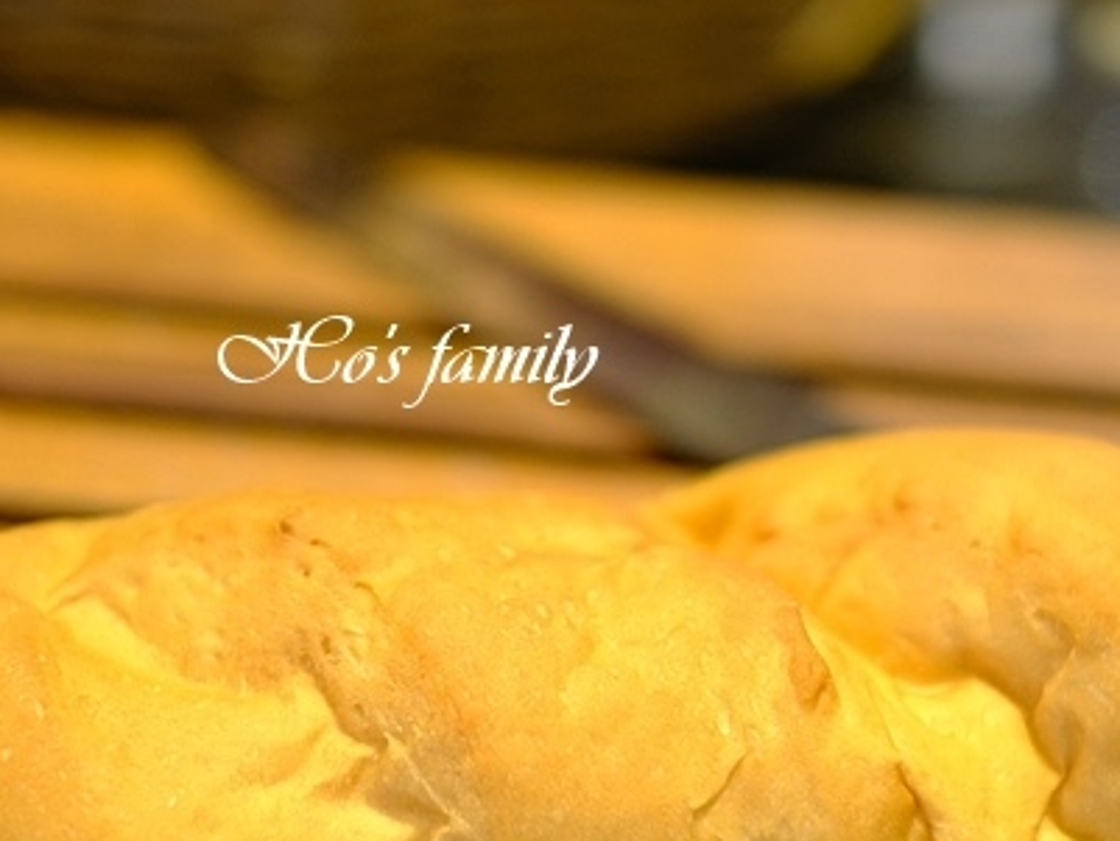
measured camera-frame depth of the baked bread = 34.5 cm.
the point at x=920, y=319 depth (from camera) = 47.6 cm.
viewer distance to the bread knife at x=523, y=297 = 46.9 cm.
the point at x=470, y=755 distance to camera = 34.5 cm.
